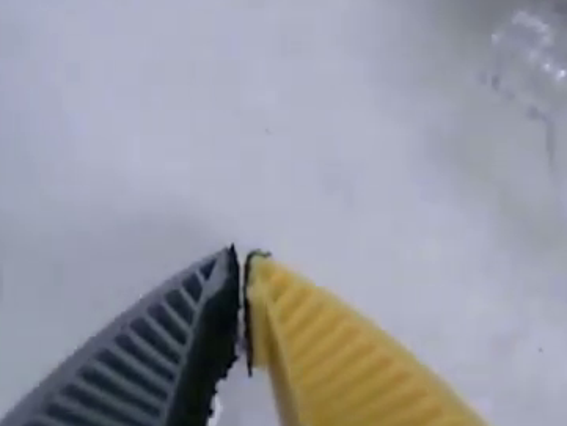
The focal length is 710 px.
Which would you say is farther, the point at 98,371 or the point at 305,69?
the point at 305,69

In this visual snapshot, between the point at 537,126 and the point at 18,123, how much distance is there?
10.8cm

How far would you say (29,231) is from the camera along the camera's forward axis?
16.2 cm

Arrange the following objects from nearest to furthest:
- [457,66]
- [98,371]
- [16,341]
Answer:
1. [98,371]
2. [457,66]
3. [16,341]

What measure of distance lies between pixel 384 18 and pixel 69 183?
0.252ft

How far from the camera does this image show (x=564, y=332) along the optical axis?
0.462ft

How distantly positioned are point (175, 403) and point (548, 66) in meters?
0.087

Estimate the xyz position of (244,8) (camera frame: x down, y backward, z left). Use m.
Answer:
(-0.040, -0.137, 0.008)

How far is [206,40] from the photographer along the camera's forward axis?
140 millimetres

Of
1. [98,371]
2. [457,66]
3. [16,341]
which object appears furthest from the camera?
[16,341]

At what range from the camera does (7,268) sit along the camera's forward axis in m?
0.166

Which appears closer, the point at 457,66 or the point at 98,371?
the point at 98,371

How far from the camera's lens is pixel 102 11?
14.4 cm

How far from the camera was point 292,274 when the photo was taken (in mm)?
127

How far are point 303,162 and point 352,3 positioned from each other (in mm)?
33

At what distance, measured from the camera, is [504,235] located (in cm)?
13.8

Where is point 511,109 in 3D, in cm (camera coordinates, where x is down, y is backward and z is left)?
(-1.9, -13.1, -4.2)

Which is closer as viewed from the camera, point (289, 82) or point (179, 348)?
point (179, 348)

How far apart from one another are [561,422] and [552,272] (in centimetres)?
3.2

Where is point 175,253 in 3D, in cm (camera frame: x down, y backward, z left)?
(0.9, -15.5, 2.4)

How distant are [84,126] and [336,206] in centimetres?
5.7

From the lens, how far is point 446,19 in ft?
0.422

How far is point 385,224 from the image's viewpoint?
14.3 cm
